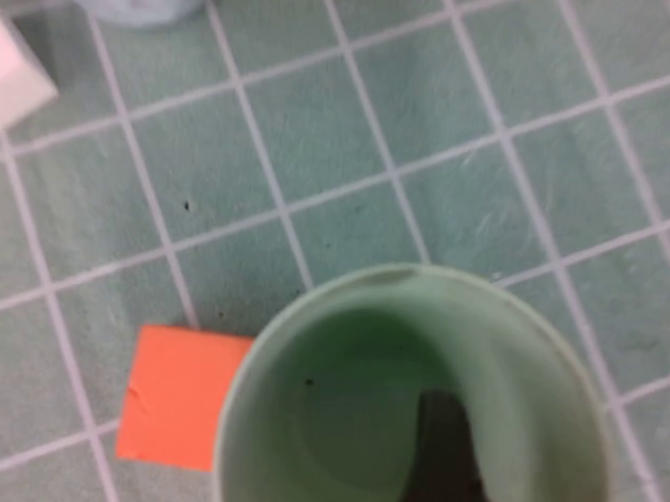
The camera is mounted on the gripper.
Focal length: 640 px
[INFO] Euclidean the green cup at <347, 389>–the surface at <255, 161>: 9cm
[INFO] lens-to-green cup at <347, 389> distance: 21cm
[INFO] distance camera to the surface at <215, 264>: 23cm
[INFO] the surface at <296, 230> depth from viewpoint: 23cm
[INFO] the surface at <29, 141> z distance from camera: 23cm
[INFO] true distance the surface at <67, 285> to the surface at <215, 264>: 5cm
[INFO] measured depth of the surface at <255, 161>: 23cm
